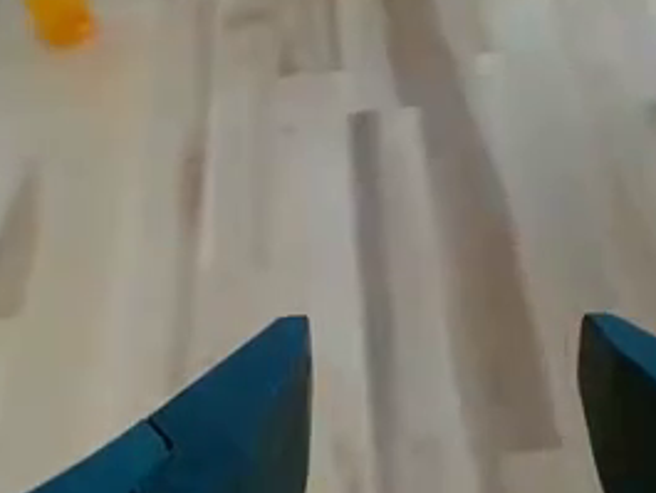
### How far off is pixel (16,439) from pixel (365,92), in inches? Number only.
11.1

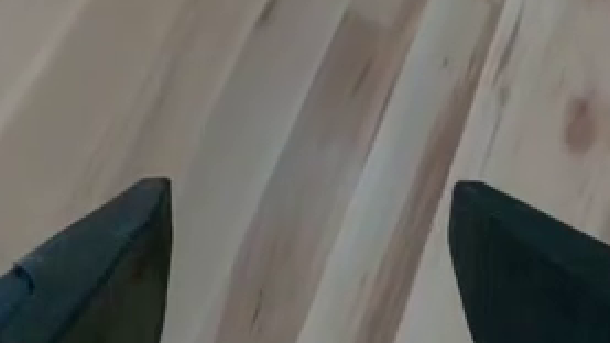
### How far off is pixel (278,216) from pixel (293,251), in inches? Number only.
0.8

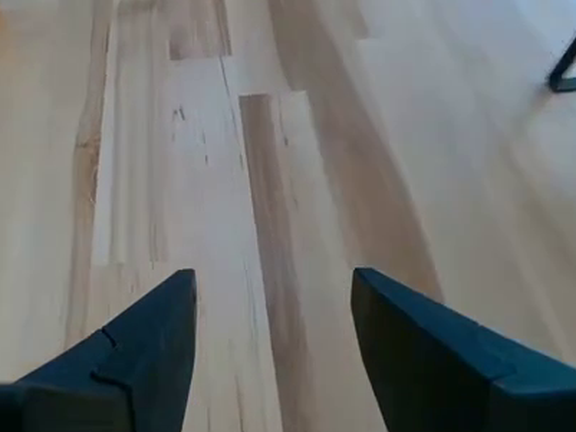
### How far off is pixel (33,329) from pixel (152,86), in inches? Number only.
6.6

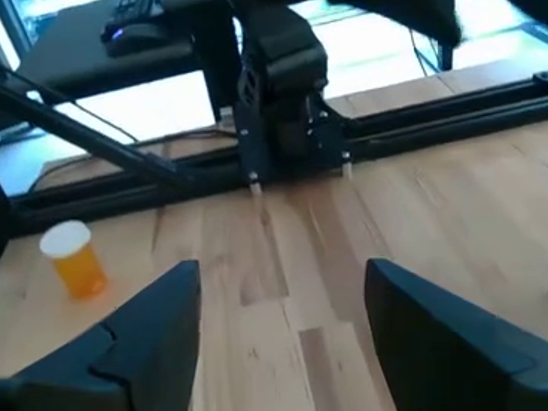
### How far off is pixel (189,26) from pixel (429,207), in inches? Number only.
21.9

